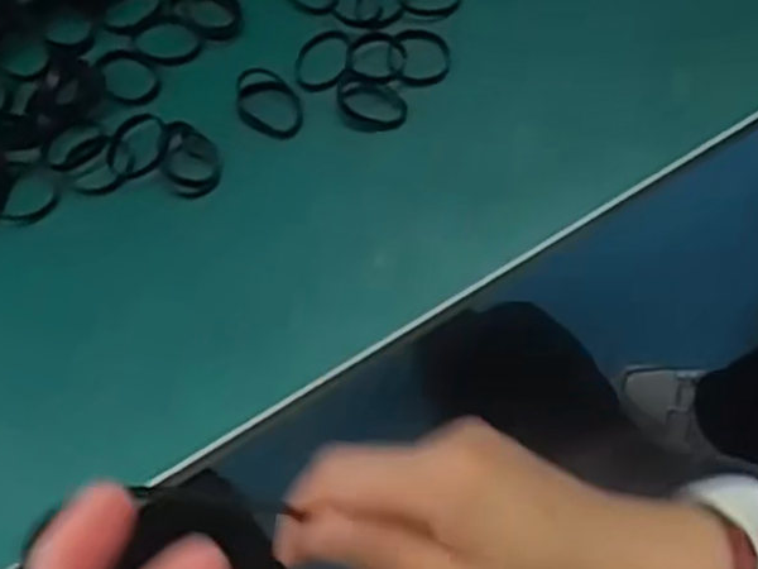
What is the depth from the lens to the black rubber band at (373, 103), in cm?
39.9
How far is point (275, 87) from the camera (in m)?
0.394
